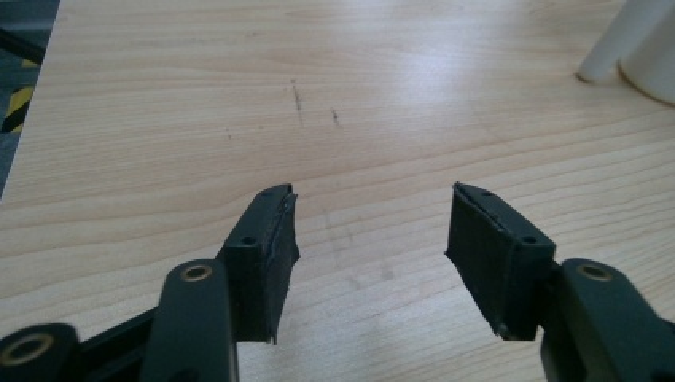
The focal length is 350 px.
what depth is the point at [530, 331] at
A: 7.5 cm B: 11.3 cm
A
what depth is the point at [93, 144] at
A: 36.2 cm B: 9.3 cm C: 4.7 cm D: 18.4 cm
D
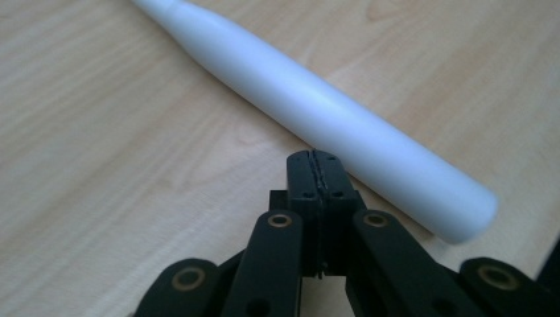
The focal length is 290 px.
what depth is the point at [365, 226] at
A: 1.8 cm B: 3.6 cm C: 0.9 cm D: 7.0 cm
D
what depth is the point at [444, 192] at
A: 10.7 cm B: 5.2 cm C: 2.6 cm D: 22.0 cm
A
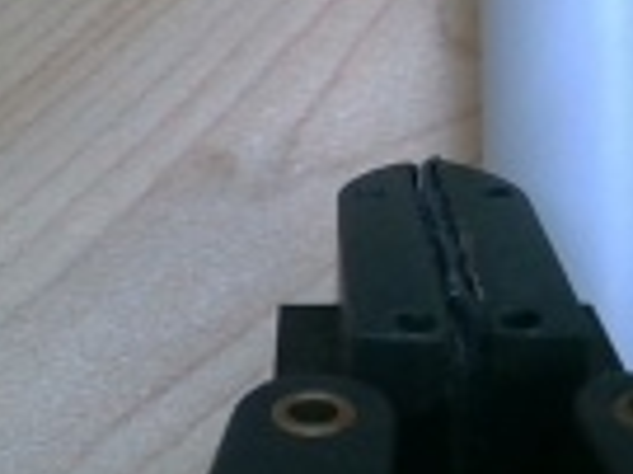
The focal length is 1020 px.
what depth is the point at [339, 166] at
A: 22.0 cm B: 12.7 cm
B
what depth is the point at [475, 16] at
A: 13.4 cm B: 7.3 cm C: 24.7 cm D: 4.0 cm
A
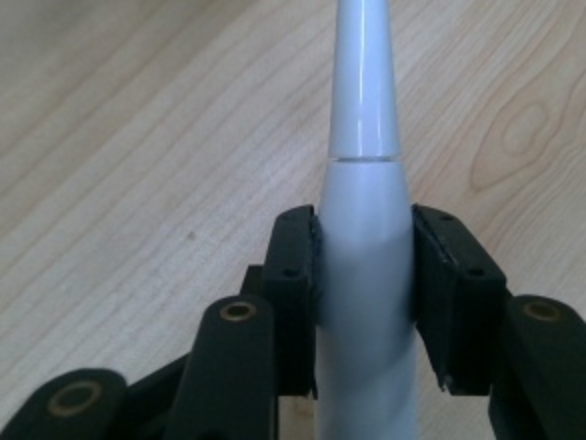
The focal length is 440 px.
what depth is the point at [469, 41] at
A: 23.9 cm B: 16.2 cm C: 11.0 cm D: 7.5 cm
B
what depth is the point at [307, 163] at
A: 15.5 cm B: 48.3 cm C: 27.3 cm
A
